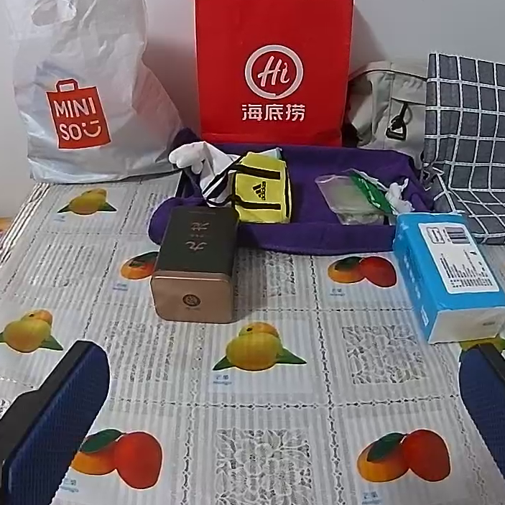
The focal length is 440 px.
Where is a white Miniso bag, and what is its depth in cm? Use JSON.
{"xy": [98, 113], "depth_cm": 55.2}
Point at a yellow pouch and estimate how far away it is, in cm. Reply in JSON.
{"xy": [261, 188], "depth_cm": 57.6}
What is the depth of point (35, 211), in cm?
58.0
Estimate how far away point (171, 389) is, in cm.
37.8
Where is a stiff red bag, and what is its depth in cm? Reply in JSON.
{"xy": [274, 52], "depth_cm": 61.2}
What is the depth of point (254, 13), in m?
0.576
